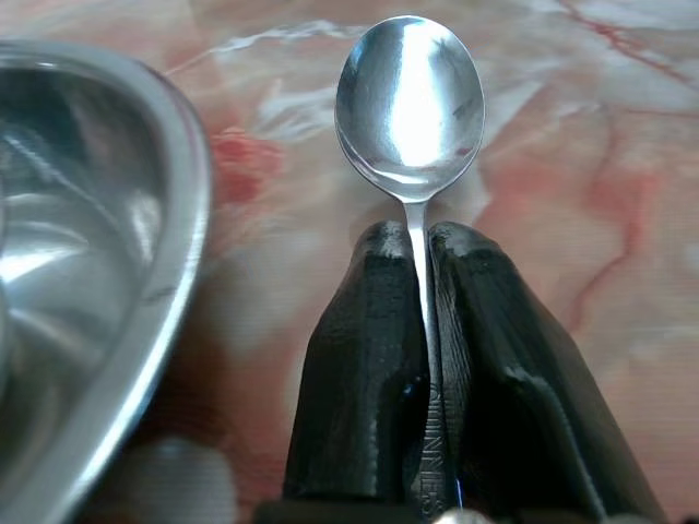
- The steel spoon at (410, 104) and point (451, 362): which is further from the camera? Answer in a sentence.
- When the steel spoon at (410, 104) and point (451, 362) are compared by camera distance, the farther is the steel spoon at (410, 104).
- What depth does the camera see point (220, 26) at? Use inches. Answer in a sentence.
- The camera sees point (220, 26) at a depth of 9.2 in.
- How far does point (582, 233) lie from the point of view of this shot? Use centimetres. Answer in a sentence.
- The camera sees point (582, 233) at a depth of 12.1 cm.
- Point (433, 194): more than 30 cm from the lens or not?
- nope
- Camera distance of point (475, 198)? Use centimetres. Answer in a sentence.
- Seen from the camera, point (475, 198) lies at a depth of 12.8 cm.
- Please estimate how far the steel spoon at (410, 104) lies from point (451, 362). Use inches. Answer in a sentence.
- The distance of the steel spoon at (410, 104) from point (451, 362) is about 3.1 in.
